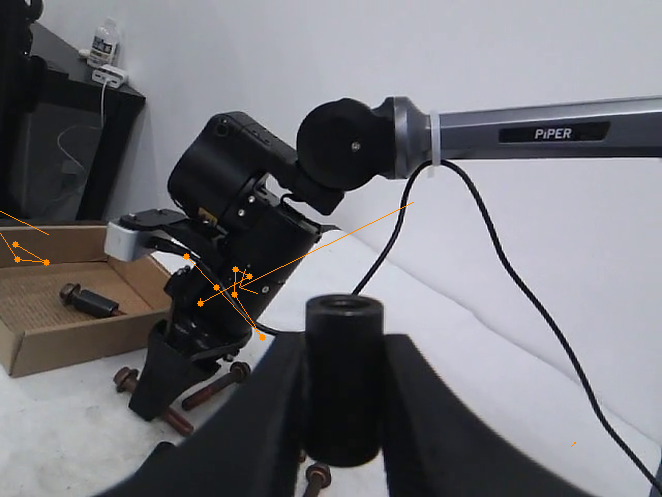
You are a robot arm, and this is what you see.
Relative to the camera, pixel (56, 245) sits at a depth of 0.51 m.
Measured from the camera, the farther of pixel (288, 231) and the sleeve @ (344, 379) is pixel (288, 231).
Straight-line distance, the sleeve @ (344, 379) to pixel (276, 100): 1.01 m.
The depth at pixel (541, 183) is 0.74 m.
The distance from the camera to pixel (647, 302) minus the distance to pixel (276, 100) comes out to -0.39 m.
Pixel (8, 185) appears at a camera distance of 1.86 m.
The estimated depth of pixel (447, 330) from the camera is 0.75 m.
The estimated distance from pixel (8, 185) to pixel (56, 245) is 1.62 m.
